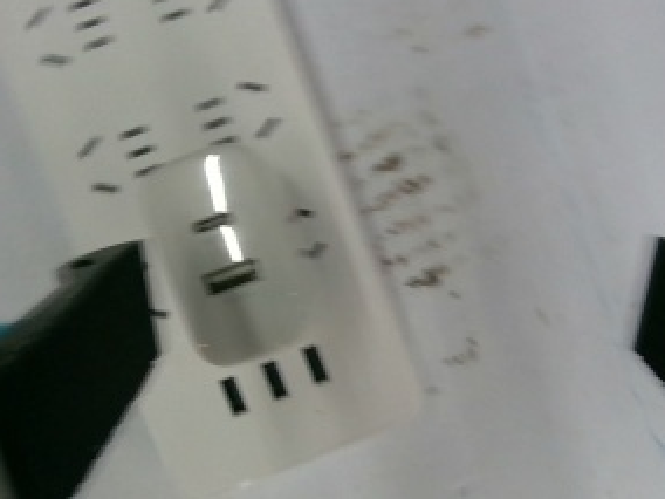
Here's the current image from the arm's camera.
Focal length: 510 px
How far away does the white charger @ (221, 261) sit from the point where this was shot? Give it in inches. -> about 6.4 inches
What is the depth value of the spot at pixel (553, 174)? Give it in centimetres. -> about 19.4 centimetres
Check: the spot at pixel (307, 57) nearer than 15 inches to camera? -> yes
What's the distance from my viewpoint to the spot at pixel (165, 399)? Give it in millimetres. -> about 161 millimetres
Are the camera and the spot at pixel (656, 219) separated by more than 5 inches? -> yes
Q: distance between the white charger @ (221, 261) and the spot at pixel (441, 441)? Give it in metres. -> about 0.109 metres
